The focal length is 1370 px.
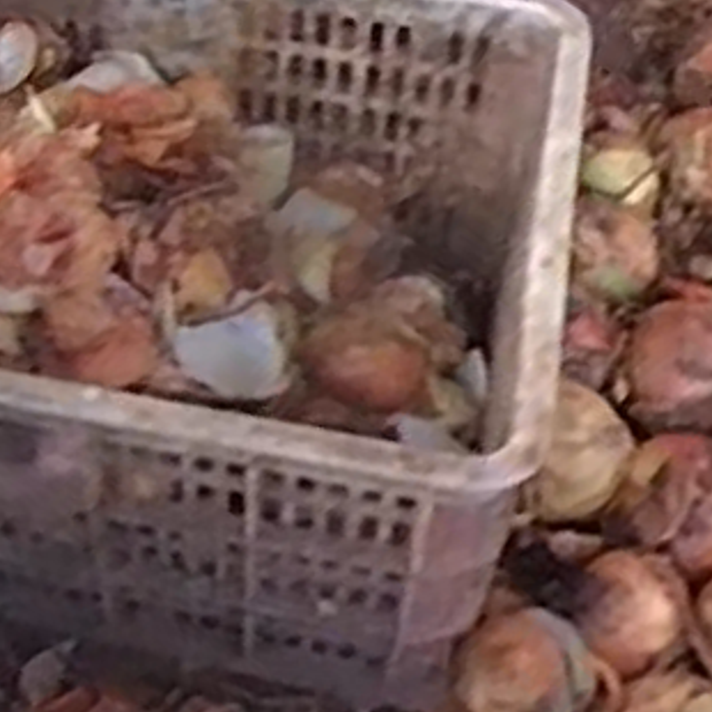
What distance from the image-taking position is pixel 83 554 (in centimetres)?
79.6

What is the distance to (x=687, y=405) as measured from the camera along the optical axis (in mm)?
933

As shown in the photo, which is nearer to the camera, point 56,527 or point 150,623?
point 56,527

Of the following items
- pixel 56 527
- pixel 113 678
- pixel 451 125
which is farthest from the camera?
pixel 451 125

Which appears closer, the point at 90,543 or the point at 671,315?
the point at 90,543

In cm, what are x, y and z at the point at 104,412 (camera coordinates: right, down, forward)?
(-12.1, 2.7, 65.5)

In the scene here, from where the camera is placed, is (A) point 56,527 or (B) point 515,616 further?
(B) point 515,616

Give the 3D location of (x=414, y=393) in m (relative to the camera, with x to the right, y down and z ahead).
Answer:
(0.036, 0.023, 0.890)

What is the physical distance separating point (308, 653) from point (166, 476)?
20.0cm

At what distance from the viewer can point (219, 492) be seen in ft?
2.38

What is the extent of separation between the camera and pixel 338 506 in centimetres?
70.5

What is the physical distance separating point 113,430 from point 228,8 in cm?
33.4

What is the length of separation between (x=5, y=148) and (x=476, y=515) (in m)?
0.35

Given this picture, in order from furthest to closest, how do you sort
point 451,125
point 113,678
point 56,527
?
point 451,125 → point 113,678 → point 56,527

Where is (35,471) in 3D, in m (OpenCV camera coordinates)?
(-0.172, 0.063, 0.729)

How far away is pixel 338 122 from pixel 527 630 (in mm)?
353

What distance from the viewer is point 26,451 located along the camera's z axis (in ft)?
2.34

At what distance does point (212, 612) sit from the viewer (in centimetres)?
84.5

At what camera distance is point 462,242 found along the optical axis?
1.03 meters

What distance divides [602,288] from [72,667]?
1.430 ft

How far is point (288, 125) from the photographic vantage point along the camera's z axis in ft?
3.12

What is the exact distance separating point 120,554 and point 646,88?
2.012 ft

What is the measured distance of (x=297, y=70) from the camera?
907 mm
